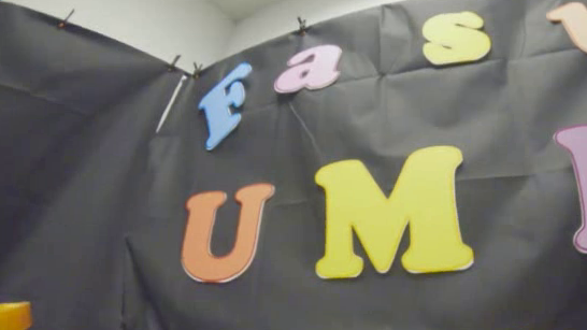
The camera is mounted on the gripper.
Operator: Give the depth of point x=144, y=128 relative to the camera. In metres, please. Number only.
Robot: 1.490
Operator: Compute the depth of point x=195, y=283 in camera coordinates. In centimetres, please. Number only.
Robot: 103.1
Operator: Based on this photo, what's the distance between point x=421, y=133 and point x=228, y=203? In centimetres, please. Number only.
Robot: 60.9
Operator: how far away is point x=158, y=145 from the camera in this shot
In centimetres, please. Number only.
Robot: 145.9
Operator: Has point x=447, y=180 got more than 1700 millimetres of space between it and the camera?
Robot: no
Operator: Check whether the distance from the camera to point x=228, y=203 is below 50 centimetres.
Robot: no
